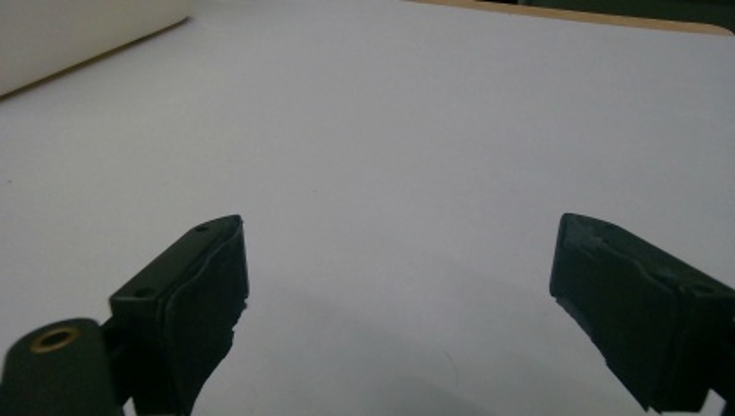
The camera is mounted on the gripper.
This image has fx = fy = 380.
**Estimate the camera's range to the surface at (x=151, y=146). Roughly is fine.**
about 236 millimeters

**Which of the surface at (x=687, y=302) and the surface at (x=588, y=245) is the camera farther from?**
the surface at (x=588, y=245)

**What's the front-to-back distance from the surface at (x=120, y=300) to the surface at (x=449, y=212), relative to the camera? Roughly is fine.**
about 126 millimeters

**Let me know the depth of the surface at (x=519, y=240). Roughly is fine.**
about 172 millimeters

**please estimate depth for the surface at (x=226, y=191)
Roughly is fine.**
about 203 millimeters

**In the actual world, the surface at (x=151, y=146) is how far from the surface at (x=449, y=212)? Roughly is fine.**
about 188 millimeters

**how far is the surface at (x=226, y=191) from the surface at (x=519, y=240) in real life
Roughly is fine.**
about 151 millimeters

